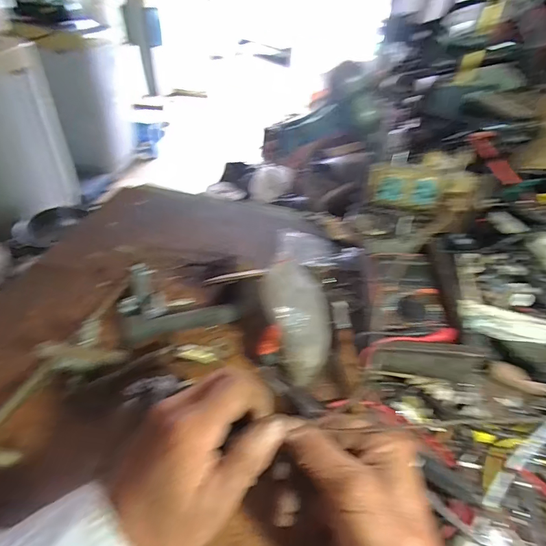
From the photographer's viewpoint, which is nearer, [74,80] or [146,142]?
[74,80]

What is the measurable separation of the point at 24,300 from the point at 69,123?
1838 millimetres

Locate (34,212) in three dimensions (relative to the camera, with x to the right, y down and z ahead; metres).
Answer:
(-1.049, -0.266, 1.601)

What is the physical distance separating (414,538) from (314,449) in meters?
0.073

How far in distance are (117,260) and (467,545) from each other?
1.566 ft

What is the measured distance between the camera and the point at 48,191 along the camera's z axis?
5.525ft

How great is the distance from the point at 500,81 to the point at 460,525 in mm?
722

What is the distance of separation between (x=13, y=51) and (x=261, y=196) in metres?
1.195

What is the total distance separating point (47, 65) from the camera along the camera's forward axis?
66.82 inches

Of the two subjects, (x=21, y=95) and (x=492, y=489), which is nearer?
(x=492, y=489)

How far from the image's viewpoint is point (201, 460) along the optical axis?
219mm

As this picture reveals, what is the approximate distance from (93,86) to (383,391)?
2.252m

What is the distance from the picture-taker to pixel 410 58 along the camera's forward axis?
4.003ft

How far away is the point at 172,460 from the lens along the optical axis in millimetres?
215

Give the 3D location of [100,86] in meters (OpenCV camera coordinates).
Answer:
(-0.981, -1.062, 2.076)

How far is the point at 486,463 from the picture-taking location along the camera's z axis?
34.0 centimetres

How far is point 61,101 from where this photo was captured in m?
1.814

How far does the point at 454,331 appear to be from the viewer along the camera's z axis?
40.0 cm

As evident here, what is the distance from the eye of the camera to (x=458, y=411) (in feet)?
1.239

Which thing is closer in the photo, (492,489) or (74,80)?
(492,489)

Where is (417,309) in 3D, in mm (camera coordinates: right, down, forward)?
(173, 44, 434)

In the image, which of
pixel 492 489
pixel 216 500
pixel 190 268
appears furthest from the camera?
pixel 190 268

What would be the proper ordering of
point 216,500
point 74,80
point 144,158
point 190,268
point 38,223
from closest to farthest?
point 216,500 → point 190,268 → point 38,223 → point 74,80 → point 144,158
